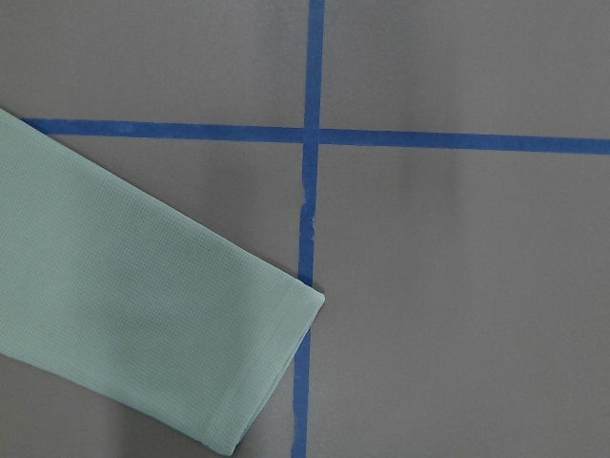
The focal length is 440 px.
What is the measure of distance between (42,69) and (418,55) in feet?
0.807

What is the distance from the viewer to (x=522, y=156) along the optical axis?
0.290 meters

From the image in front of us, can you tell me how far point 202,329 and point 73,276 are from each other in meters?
0.092

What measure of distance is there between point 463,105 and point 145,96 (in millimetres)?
208

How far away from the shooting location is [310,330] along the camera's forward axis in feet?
0.964

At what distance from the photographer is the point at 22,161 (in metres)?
0.286

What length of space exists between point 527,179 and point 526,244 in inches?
1.69

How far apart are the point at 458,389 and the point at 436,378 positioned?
0.017m

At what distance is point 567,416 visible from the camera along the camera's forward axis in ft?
0.965

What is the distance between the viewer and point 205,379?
296mm

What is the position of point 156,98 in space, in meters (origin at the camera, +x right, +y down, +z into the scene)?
(-0.097, -0.084, 0.287)

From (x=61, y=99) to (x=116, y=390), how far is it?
0.195 metres

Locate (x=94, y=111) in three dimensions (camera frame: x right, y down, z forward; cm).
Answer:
(-13.8, -7.6, 28.8)

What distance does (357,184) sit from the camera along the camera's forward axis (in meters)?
0.290

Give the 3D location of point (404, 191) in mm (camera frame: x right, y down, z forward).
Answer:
(65, -24, 290)

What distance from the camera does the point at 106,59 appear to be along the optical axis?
28.7 cm

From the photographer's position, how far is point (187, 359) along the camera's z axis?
29.5cm

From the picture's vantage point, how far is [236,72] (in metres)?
0.287
